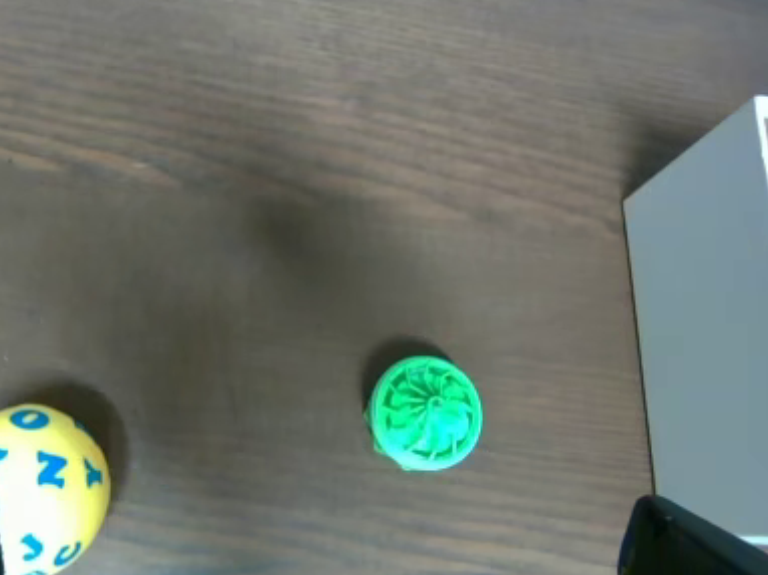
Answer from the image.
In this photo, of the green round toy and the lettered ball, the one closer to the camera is the lettered ball.
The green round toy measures 0.053 m across.
